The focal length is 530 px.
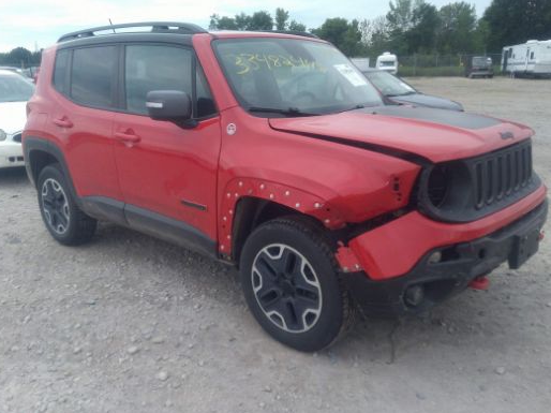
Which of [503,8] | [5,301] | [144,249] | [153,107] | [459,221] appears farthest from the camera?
[503,8]

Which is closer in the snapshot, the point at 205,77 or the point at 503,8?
the point at 205,77

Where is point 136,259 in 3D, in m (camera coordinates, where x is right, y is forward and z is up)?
(-1.25, 4.76, -0.47)

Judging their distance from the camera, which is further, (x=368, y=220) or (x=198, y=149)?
(x=198, y=149)

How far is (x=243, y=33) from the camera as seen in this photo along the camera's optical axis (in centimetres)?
381

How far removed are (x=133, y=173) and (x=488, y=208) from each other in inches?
98.6

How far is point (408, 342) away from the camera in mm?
3328

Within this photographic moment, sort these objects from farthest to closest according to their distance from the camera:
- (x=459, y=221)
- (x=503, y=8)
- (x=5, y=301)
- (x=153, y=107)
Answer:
(x=503, y=8) → (x=5, y=301) → (x=153, y=107) → (x=459, y=221)

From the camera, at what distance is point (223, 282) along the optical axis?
4240 millimetres

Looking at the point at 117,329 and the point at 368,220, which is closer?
the point at 368,220

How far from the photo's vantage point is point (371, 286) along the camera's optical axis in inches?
106

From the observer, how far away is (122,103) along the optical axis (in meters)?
4.04

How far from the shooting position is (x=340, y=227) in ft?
9.07

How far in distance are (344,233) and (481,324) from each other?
1.37m

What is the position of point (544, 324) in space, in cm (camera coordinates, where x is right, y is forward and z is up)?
(177, 346, -78)

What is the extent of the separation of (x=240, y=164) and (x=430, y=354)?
1624 millimetres

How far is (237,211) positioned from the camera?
10.7 ft

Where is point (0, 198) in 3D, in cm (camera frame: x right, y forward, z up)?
(-358, 688, 10)

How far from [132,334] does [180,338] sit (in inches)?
13.3

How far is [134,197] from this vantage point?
4.07 metres

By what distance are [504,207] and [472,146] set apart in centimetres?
47

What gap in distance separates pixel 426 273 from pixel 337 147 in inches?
31.2

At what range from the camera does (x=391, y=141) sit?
2.73 meters
